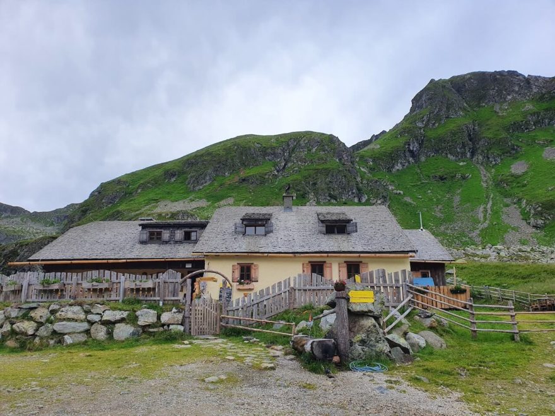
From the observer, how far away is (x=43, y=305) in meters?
14.3

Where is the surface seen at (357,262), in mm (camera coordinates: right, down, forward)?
(5305, 3627, 22547)

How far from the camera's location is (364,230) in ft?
82.8

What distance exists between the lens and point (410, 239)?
28.2 metres

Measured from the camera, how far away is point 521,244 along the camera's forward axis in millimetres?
63125

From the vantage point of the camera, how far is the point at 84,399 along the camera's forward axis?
6.96 metres

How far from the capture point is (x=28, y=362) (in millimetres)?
10727

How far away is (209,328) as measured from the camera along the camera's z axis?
14336 millimetres

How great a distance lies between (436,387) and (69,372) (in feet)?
30.6

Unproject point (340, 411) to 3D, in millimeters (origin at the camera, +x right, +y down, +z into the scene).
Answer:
(1170, 3805, 6324)

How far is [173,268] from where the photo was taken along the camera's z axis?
2461cm

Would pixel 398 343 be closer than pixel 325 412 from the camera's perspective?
No

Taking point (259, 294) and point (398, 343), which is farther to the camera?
point (259, 294)

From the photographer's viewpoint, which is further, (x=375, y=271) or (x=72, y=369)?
(x=375, y=271)

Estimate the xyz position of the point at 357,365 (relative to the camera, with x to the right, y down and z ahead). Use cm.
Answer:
(219, 431, 929)

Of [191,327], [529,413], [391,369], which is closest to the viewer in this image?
[529,413]

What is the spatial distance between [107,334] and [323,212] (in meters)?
18.7

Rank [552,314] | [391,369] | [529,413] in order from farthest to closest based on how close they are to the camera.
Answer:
[552,314] > [391,369] > [529,413]

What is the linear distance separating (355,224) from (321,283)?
35.5 ft

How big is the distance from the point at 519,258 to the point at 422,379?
178ft

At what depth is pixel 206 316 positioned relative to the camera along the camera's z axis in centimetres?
1434

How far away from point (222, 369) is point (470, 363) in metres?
6.84

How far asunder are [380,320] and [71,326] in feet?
38.9
